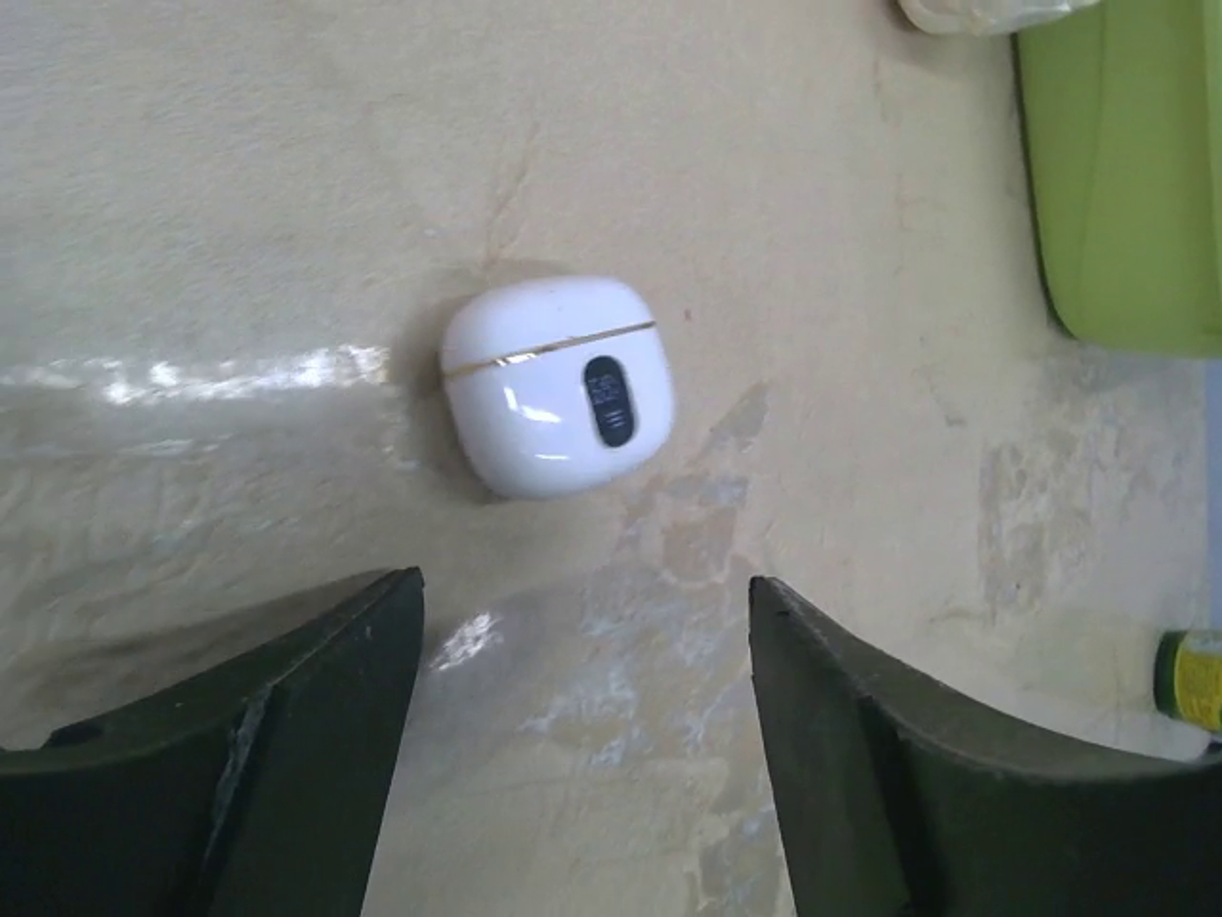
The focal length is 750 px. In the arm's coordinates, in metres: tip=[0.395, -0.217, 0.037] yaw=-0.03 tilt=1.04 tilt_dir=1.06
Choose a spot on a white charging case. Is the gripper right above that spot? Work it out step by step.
White charging case: pixel (554, 363)
Spot straight below the gripper: (514, 575)
Error right in the picture ≈ -0.006 m (measured parallel to the ground, though from here the point appears right of the landing spot)
Error up in the picture ≈ 0.044 m
Picture right, in the arm's axes = (cos(yaw), sin(yaw)) = (cos(-0.03), sin(-0.03)) = (1.000, -0.030)
Picture up, in the arm's axes = (-sin(yaw), cos(yaw)) = (0.030, 1.000)
Move = error right × picture right + error up × picture up = -0.006 × (1.000, -0.030) + 0.044 × (0.030, 1.000) = (-0.005, 0.044) m
Goal = tip + move = (0.395, -0.217) + (-0.005, 0.044) = (0.390, -0.173) m
Length of the move = √((-0.005)² + 0.044²) = 0.044 m
Lined up (within 0.02 m)? 0.044 ≥ 0.02, so no
